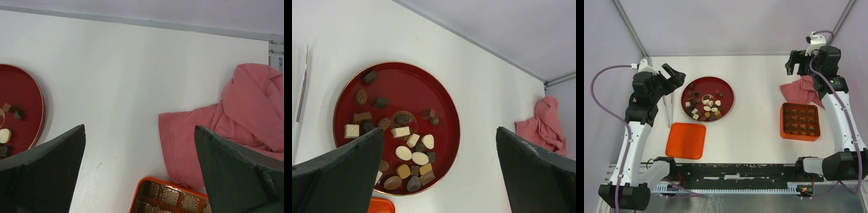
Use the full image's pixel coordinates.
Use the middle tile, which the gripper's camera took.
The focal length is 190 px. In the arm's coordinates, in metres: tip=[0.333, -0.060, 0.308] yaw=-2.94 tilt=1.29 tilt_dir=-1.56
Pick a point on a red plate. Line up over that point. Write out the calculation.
Red plate: pixel (397, 85)
Where the gripper would land: (358, 158)
Gap right in the picture: about 0.064 m
Gap up in the picture: about 0.174 m
Picture right, in the arm's axes = (cos(yaw), sin(yaw)) = (cos(-2.94), sin(-2.94)) = (-0.980, -0.200)
Picture up, in the arm's axes = (-sin(yaw), cos(yaw)) = (0.200, -0.980)
Move = gap right * picture right + gap up * picture up = 0.064 * (-0.980, -0.200) + 0.174 * (0.200, -0.980) = (-0.028, -0.183) m
New position = tip + move = (0.333, -0.060) + (-0.028, -0.183) = (0.305, -0.243) m
Length of the move = sqrt((-0.028)^2 + (-0.183)^2) = 0.185 m
Lined up before the move (within 0.02 m)? 0.185 >= 0.02, so no
